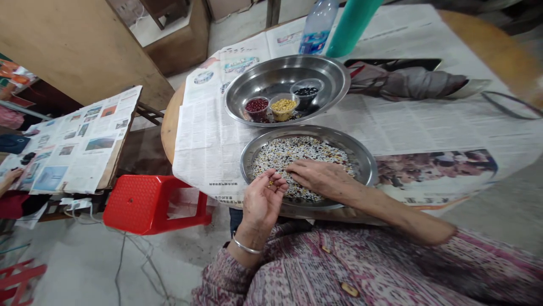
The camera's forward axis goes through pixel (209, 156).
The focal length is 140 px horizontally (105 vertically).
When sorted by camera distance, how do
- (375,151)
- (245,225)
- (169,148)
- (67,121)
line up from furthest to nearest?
1. (67,121)
2. (169,148)
3. (375,151)
4. (245,225)

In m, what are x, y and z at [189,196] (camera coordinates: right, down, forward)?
(-0.149, 0.398, 1.013)

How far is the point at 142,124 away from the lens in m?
1.59

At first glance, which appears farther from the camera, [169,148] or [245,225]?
[169,148]

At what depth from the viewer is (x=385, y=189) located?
10.64 inches

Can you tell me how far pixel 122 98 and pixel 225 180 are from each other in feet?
3.53

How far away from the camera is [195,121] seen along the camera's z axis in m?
0.51

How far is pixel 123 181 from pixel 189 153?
0.44 m

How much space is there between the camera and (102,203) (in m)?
0.85

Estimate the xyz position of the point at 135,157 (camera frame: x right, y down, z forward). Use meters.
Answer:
(-0.761, 0.021, 1.403)

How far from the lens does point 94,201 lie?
86.6 cm

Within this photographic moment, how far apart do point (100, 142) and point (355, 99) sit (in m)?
1.17

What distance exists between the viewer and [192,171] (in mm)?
434

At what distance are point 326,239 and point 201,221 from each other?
0.66 m

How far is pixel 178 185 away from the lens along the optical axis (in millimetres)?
615

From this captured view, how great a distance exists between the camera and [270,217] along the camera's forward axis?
0.24 m

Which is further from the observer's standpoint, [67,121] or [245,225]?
[67,121]

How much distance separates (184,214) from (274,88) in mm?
1060

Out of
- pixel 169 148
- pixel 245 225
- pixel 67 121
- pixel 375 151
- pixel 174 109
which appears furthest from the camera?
pixel 67 121

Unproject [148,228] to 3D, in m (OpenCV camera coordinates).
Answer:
(-0.237, 0.366, 0.522)

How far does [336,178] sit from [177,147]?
1.433 feet

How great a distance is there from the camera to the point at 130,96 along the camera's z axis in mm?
924

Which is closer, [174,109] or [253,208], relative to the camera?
[253,208]
